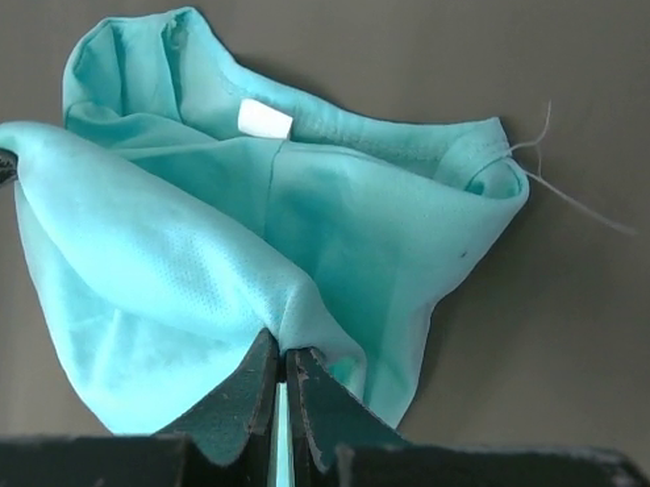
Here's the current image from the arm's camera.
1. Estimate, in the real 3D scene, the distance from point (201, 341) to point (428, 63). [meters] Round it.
0.13 meters.
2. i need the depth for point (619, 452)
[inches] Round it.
6 inches.
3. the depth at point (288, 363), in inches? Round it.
4 inches.
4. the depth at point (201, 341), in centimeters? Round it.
17 centimeters.
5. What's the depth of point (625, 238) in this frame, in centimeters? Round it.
16 centimeters.
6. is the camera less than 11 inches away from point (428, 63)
Yes.
